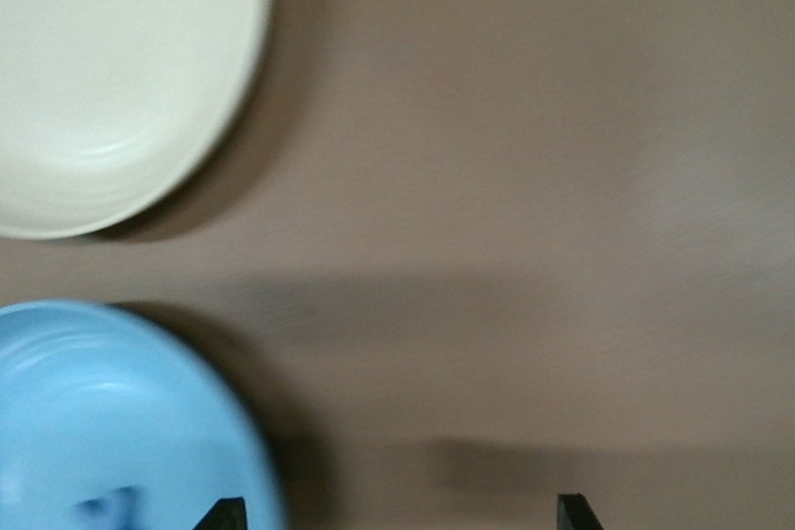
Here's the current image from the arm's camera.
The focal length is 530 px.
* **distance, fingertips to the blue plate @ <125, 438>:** 0.157m
